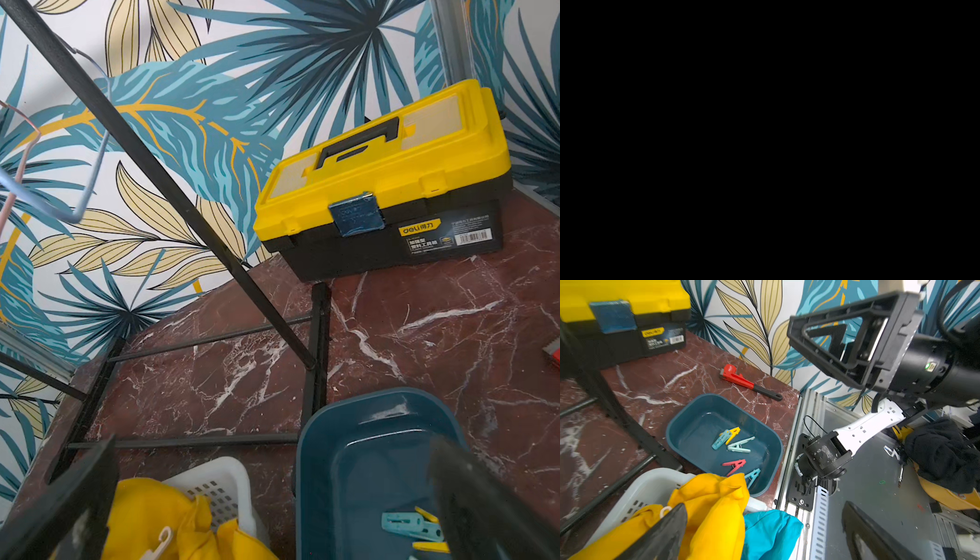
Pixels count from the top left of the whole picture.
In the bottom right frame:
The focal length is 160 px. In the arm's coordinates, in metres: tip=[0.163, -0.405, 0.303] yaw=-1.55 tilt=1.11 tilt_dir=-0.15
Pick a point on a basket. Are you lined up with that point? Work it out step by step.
Basket: pixel (647, 486)
Going straight down, the gripper lands at: (730, 523)
Offset right in the picture ≈ -0.121 m
Offset up in the picture ≈ 0.046 m
Picture right, in the arm's axes = (cos(yaw), sin(yaw)) = (cos(-1.55), sin(-1.55)) = (0.021, -1.000)
Picture up, in the arm's axes = (-sin(yaw), cos(yaw)) = (1.000, 0.021)
Move = offset right × picture right + offset up × picture up = -0.121 × (0.021, -1.000) + 0.046 × (1.000, 0.021) = (0.043, 0.122) m
New position = tip + move = (0.163, -0.405) + (0.043, 0.122) = (0.206, -0.283) m
Length of the move = √(0.043² + 0.122²) = 0.129 m
Lined up (within 0.02 m)? 0.129 ≥ 0.02, so no
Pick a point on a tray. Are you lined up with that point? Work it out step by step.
Tray: pixel (698, 425)
Going straight down, the gripper lands at: (730, 523)
Offset right in the picture ≈ -0.085 m
Offset up in the picture ≈ 0.208 m
Picture right, in the arm's axes = (cos(yaw), sin(yaw)) = (cos(-1.55), sin(-1.55)) = (0.021, -1.000)
Picture up, in the arm's axes = (-sin(yaw), cos(yaw)) = (1.000, 0.021)
Move = offset right × picture right + offset up × picture up = -0.085 × (0.021, -1.000) + 0.208 × (1.000, 0.021) = (0.206, 0.089) m
New position = tip + move = (0.163, -0.405) + (0.206, 0.089) = (0.369, -0.316) m
Length of the move = √(0.206² + 0.089²) = 0.224 m
Lined up (within 0.02 m)? 0.224 ≥ 0.02, so no
